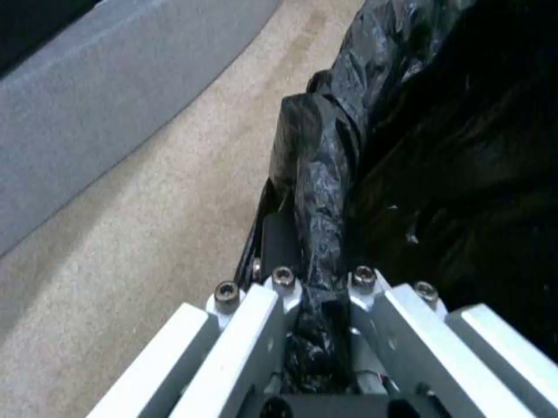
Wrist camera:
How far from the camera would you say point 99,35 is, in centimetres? 38.8cm
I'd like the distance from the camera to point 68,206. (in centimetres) 47.0cm
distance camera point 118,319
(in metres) 0.405m
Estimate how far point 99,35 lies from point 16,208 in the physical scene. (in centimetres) 22.4cm
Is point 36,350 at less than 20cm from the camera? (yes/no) No
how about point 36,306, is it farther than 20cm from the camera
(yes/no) Yes
